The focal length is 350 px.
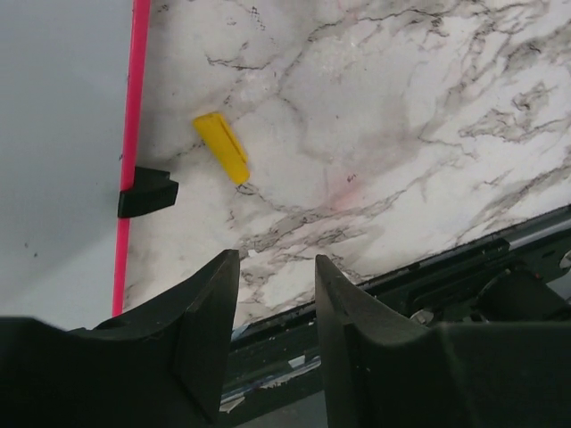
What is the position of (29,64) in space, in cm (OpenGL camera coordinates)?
(-7.9, 4.7, -10.6)

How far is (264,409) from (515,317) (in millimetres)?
261

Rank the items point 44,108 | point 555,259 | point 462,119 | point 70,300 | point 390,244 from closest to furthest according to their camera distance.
point 44,108, point 70,300, point 462,119, point 390,244, point 555,259

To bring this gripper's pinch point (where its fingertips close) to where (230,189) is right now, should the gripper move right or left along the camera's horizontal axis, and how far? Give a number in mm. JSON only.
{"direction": "left", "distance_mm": 27}

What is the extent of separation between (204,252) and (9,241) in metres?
0.110

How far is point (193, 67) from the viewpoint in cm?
16.2

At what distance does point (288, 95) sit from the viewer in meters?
0.183

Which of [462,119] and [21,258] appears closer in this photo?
[21,258]

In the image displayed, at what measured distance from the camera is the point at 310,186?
8.73 inches

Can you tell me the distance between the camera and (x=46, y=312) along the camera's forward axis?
0.523 feet

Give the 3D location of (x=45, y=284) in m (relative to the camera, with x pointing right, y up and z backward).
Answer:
(-0.106, -0.029, -0.151)

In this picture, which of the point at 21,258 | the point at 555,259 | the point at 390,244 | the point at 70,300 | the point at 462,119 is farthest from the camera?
the point at 555,259

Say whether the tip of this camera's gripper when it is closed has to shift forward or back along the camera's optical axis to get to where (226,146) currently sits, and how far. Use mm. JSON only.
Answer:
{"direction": "forward", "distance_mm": 32}

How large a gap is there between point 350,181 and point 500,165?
12.9cm

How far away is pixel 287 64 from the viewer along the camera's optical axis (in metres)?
0.174

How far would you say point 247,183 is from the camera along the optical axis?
0.677 feet

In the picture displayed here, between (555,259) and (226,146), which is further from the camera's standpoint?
(555,259)

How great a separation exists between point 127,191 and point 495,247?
0.319 meters

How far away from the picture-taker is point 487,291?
339 millimetres

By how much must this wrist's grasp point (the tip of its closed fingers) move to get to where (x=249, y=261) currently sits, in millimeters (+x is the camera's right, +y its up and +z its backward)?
(-20, -11, -93)

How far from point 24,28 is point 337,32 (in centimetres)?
13.0

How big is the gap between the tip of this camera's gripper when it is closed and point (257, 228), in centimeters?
8.1

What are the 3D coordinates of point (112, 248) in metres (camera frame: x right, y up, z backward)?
(-0.085, -0.015, -0.169)

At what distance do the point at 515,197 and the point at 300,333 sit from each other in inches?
8.63

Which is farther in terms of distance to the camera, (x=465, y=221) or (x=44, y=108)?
(x=465, y=221)

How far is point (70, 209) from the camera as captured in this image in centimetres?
14.2

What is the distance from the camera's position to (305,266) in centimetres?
26.3
